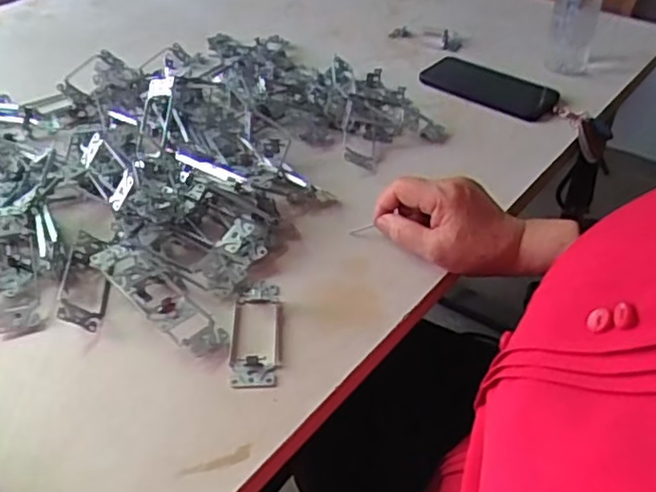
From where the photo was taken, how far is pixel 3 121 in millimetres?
729

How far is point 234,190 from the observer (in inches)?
23.24

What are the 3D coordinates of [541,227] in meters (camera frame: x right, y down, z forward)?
(0.181, -0.016, 0.543)

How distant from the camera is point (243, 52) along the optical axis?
84.7 centimetres

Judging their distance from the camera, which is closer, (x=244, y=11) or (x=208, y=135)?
(x=208, y=135)

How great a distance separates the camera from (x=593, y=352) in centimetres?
29.5

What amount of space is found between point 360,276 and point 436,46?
45.3 centimetres

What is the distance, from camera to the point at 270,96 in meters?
0.72

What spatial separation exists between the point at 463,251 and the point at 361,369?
0.435 feet

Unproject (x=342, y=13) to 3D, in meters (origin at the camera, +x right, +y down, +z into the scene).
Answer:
(0.021, -0.341, 0.938)

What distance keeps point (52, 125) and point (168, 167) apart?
18.9cm

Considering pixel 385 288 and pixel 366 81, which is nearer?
pixel 385 288

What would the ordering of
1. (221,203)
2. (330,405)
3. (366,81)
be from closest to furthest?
1. (330,405)
2. (221,203)
3. (366,81)

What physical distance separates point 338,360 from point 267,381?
0.186 feet

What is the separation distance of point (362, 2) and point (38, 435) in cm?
76.4

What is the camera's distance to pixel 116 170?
59.9 cm

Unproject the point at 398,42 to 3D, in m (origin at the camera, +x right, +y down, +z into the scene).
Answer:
(0.099, -0.283, 0.891)

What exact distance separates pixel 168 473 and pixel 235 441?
0.157 feet

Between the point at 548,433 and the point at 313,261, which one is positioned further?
the point at 313,261

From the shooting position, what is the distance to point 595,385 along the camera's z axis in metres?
0.28

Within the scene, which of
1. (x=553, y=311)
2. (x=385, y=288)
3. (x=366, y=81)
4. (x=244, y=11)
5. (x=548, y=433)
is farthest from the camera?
(x=244, y=11)

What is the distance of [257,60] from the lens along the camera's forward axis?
0.81 m

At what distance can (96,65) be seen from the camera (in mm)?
808
